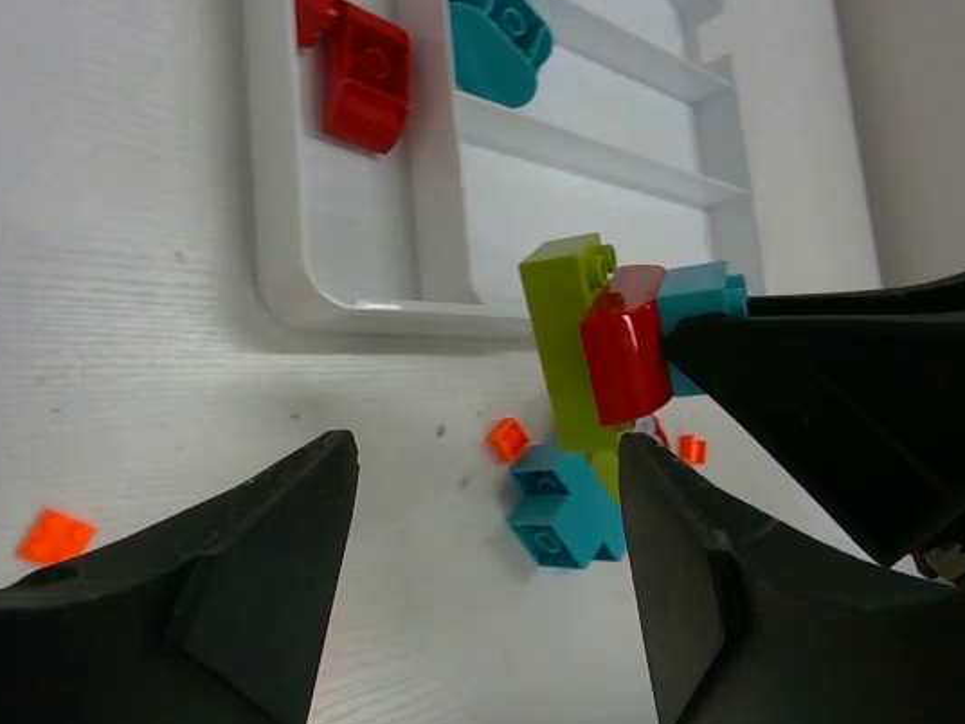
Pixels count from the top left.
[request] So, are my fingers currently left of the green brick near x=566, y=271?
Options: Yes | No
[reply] Yes
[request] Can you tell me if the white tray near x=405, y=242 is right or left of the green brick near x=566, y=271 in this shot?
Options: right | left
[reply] left
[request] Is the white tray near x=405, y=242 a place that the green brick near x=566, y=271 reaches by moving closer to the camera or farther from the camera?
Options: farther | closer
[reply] farther
